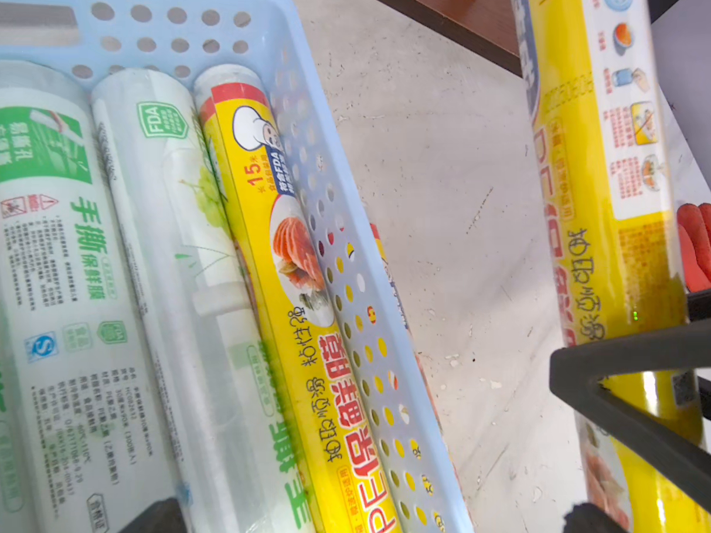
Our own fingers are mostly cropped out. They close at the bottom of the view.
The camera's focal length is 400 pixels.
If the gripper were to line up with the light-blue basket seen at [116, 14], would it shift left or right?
left
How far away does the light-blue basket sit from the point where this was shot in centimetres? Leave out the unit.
17.4
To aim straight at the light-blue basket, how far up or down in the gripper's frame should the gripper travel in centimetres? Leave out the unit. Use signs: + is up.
11.5
